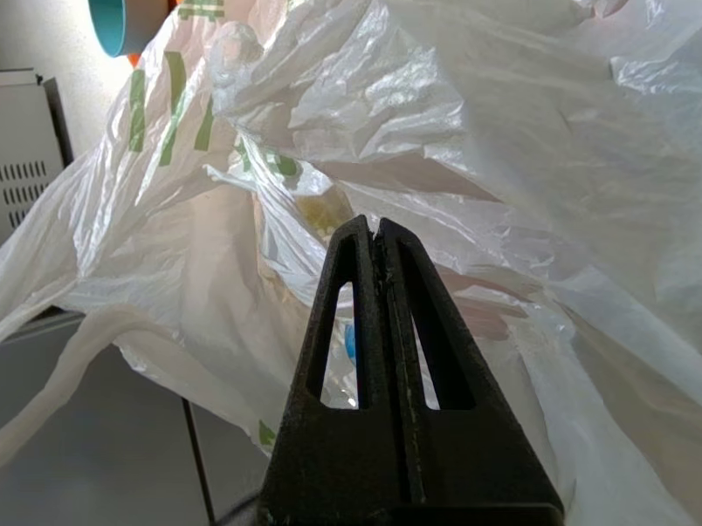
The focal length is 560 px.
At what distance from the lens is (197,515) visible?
3.408 ft

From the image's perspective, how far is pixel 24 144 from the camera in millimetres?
907

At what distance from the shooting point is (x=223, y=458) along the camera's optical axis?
105.1 centimetres

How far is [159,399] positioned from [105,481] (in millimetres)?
152

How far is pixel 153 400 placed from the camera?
3.092ft

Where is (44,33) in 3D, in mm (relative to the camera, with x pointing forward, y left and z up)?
(892, 497, 374)

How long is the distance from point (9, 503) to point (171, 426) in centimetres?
25.9

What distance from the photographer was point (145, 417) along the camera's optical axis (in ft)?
3.085

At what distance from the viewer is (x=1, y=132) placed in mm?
881

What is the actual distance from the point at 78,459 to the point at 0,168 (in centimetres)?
48.0

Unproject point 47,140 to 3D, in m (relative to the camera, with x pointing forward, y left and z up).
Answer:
(0.929, 0.510, 0.208)

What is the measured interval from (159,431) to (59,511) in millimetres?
186

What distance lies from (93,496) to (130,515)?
0.080m

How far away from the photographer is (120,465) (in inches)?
36.32

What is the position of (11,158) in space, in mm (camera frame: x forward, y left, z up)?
(898, 553, 172)

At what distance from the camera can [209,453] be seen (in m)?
1.028

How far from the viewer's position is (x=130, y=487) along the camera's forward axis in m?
0.943
